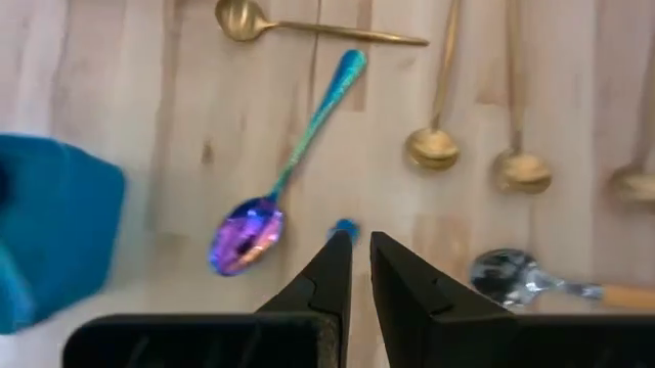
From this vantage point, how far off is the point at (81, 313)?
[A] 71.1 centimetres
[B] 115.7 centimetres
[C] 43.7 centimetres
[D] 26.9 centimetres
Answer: D
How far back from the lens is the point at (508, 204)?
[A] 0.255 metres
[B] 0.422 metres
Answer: A
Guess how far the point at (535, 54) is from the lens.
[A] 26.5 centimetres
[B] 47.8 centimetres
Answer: A
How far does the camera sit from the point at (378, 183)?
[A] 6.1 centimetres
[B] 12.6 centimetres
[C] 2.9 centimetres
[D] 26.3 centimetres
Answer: D
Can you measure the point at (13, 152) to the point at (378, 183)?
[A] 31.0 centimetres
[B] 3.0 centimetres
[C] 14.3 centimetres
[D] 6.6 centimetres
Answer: A
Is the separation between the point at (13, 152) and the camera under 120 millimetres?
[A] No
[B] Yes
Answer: A
